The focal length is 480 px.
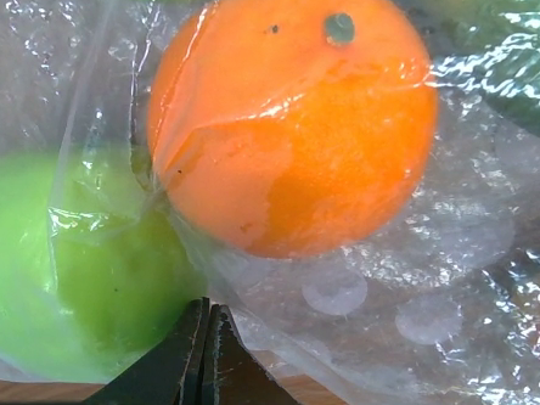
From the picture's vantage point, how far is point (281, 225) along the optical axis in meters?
0.115

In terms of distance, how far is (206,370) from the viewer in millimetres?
88

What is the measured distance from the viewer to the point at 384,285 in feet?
0.591

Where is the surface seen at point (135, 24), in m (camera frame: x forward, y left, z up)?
(0.159, 0.045, 0.059)

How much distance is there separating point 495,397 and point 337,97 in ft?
0.494

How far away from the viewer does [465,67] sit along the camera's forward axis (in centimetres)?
15.2

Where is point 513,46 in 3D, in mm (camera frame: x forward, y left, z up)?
(149, -72, 46)

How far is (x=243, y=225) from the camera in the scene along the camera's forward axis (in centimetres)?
11.5

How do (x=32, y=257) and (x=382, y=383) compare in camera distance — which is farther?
(x=382, y=383)

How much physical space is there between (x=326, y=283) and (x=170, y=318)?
0.071 meters

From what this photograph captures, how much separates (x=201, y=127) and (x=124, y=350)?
0.205ft

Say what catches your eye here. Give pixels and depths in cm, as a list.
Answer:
- fake food [290, 121]: 10.5 cm
- zip-top bag [423, 291]: 17.9 cm

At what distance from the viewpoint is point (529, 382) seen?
0.185 meters

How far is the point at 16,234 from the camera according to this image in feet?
0.372

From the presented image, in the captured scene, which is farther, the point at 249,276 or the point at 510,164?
the point at 249,276

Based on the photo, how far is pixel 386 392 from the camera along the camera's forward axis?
0.198 m

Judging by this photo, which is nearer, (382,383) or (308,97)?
(308,97)

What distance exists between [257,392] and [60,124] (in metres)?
0.144
